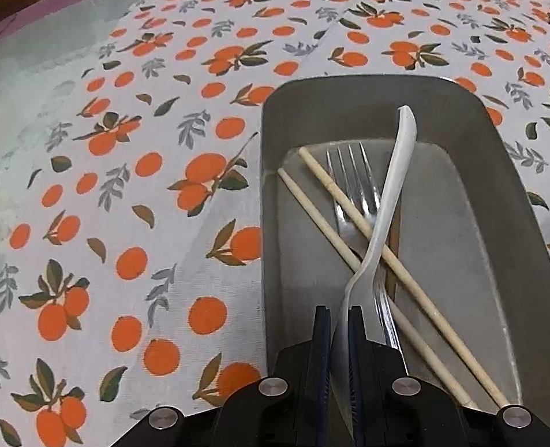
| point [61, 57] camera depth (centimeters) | 37.2 |
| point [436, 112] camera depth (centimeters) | 19.4 |
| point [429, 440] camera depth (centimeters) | 5.6 |
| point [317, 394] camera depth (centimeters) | 7.9 |
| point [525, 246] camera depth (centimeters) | 14.0 |
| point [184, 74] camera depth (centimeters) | 29.2 |
